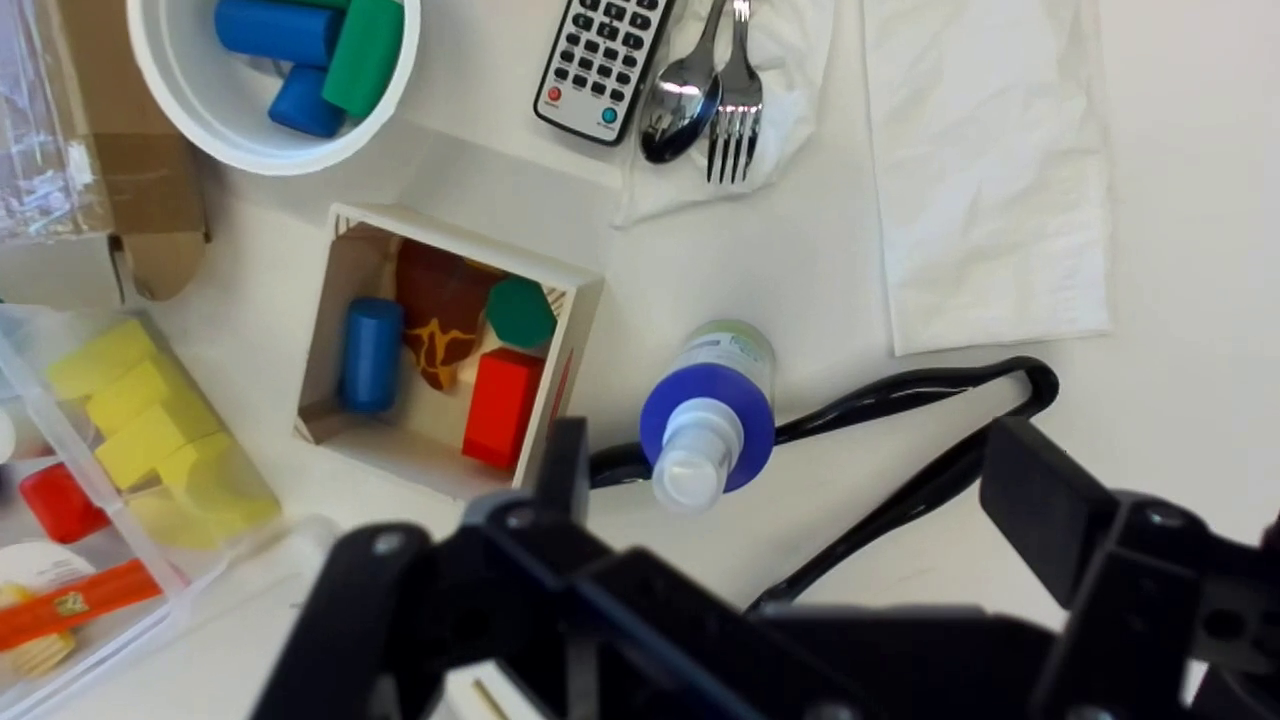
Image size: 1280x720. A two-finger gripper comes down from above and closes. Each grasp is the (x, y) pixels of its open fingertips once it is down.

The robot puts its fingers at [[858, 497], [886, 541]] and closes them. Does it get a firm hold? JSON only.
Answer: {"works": true}

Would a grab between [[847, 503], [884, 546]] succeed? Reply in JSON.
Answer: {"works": true}

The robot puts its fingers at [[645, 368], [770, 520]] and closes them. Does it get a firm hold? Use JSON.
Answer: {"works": true}

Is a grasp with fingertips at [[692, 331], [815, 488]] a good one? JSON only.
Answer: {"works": false, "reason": "slips"}

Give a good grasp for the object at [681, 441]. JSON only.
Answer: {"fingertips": [[617, 478], [776, 409]]}

